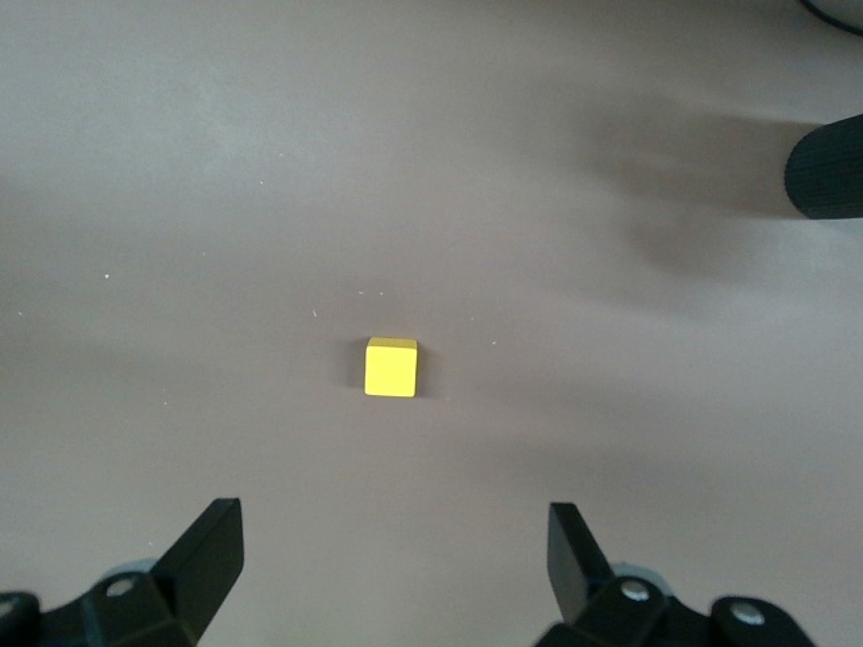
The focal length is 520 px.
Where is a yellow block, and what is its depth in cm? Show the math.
Location: (391, 357)
Opposite edges: (365, 365), (416, 368)
Size in pixels = √((416 − 365)² + (368 − 365)²) = 51 px
Actual size ≈ 5.1 cm
Distance = focal length × actual size ÷ size in pixels = 520 × 5.1 ÷ 51 = 52.0 cm
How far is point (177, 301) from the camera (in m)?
0.551
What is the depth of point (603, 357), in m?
0.569
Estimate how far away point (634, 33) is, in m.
0.514
